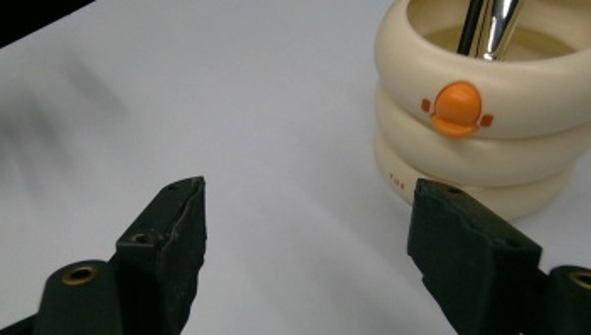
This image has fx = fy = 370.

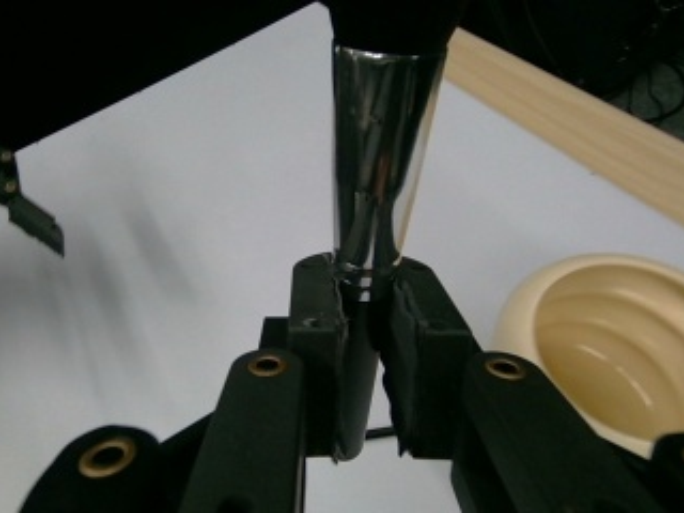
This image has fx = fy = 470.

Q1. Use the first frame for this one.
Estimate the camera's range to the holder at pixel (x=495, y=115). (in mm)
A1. roughly 137 mm

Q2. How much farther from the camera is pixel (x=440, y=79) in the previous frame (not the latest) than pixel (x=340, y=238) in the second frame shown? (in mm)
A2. 54 mm

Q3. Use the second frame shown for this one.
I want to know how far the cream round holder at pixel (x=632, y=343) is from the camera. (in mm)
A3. roughly 251 mm

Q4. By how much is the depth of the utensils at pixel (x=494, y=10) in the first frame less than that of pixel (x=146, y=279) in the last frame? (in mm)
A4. 195 mm

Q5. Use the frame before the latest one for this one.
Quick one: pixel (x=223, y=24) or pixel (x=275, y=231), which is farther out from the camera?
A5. pixel (x=223, y=24)

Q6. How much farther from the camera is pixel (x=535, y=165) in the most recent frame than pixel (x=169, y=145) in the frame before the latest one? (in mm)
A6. 95 mm

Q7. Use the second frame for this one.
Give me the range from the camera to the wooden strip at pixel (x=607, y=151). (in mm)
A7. roughly 414 mm

